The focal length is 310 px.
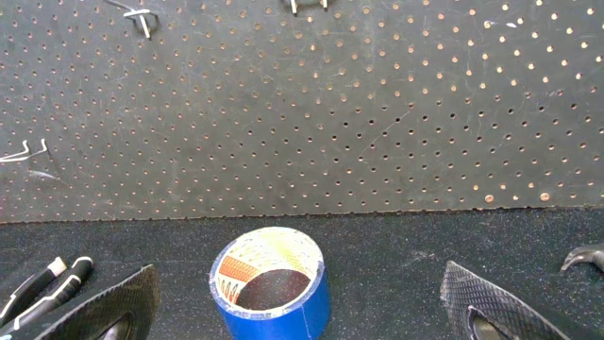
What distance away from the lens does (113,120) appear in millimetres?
358

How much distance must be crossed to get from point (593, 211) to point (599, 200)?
0.039 ft

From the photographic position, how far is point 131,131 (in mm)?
360

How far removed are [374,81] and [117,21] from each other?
0.874 feet

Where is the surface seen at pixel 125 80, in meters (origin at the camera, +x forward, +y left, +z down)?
(0.337, 0.192, -0.101)

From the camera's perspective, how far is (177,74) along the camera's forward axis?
323 millimetres

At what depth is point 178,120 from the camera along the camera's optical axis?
0.34m

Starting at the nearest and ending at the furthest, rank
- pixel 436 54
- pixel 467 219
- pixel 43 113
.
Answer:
pixel 436 54, pixel 467 219, pixel 43 113

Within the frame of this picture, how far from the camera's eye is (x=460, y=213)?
32.7 centimetres

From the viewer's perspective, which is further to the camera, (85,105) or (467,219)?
(85,105)

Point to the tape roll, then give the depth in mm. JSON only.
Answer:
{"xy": [272, 282], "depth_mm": 288}

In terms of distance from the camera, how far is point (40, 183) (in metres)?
0.41

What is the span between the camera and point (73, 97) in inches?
14.01

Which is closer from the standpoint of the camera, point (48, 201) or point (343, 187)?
point (343, 187)

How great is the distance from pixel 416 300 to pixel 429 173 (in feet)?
0.42

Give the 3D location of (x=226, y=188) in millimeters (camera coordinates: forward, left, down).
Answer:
(367, 88, 18)

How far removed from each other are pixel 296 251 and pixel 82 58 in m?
0.31

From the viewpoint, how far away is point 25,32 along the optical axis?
13.24 inches
